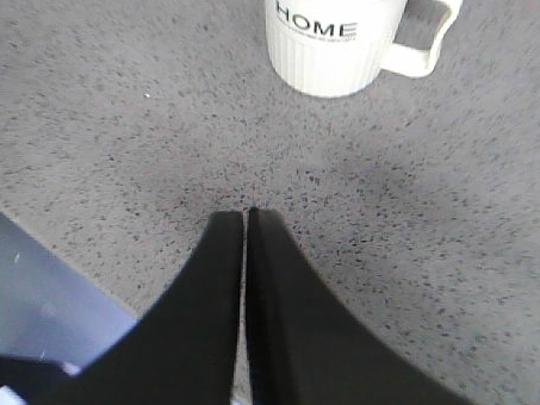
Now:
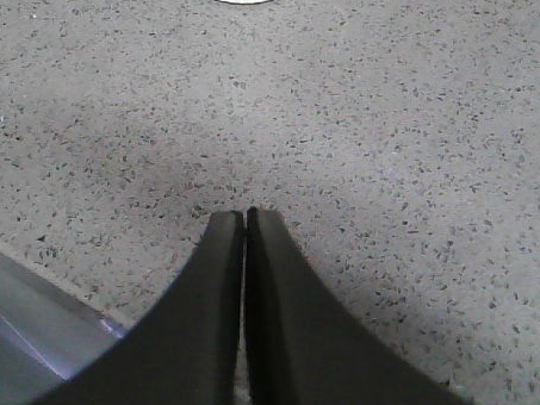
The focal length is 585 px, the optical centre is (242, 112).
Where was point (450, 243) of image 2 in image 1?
[473, 351]
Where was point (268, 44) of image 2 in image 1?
[341, 141]
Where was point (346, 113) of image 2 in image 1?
[401, 218]
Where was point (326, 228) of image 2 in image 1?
[374, 325]
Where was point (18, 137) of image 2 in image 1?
[136, 213]
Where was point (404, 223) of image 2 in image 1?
[438, 328]
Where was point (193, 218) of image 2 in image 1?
hidden
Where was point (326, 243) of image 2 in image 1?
hidden
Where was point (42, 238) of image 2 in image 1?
hidden
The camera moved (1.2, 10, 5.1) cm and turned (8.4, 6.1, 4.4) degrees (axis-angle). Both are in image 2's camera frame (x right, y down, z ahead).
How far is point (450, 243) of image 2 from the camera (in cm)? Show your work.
Match in image 1: (473, 351)
Lens distortion: small
Corrected for the turn = (473, 351) rotated by (-8.4, -6.1, -4.4) degrees = (438, 429)
Parallax in y = 429 − 243 = 186 px
Pixels from centre = 429 − 112 = 317 px
Depth = (focal length × move down − pixels from centre × move ahead) / parallax = (585 × 10 − 317 × 5.1) / 186 = (5850 − 1616.7) / 186 = 4233.3 / 186 = 22.8 cm
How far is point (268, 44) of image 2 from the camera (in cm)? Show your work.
Match in image 1: (341, 141)
Lens distortion: small
Corrected for the turn = (341, 141) rotated by (-8.4, -6.1, -4.4) degrees = (284, 222)
Parallax in y = 222 − 44 = 178 px
Pixels from centre = 222 − 112 = 110 px
Depth = (focal length × move down − pixels from centre × move ahead) / parallax = (585 × 10 − 110 × 5.1) / 178 = (5850 − 561) / 178 = 5289 / 178 = 29.7 cm
